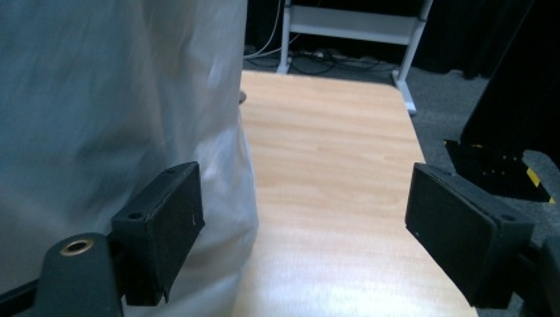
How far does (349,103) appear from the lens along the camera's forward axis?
40.3cm

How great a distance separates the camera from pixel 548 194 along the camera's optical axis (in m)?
1.124

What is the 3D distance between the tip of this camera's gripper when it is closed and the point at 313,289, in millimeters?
133

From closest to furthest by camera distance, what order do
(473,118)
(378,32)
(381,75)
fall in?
(473,118) → (378,32) → (381,75)

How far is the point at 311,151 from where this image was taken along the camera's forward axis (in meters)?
0.325

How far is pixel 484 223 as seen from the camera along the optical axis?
0.211 ft

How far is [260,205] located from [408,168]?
167 millimetres

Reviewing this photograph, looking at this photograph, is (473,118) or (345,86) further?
(473,118)

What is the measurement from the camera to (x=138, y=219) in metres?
0.061

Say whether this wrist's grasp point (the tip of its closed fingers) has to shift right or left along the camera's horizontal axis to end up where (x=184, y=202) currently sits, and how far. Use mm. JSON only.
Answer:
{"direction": "left", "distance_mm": 36}

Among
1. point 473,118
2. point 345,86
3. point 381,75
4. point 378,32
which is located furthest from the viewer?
point 381,75

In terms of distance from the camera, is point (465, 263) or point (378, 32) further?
point (378, 32)

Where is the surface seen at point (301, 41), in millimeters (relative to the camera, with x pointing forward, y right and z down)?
(1959, 158, -808)

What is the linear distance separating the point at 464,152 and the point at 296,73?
1023mm

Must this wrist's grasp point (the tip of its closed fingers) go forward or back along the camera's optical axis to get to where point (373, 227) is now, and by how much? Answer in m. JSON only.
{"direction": "forward", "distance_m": 0.140}

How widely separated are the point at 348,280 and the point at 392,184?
0.119 metres

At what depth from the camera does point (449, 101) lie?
1.633m

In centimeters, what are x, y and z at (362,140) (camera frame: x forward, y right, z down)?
(34.2, 10.0, -2.3)

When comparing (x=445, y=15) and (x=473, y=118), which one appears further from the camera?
(x=445, y=15)

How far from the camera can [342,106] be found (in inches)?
15.60

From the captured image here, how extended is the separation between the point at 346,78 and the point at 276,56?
1.629 ft

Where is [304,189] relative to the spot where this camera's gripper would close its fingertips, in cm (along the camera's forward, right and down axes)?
(17.0, 1.6, 2.1)

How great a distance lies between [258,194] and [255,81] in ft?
0.745

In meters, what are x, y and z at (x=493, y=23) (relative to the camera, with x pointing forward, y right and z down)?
(1.633, 1.233, -0.784)

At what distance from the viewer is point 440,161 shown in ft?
4.080

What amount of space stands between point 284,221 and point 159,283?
193 mm

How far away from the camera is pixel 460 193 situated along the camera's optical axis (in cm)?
7.4
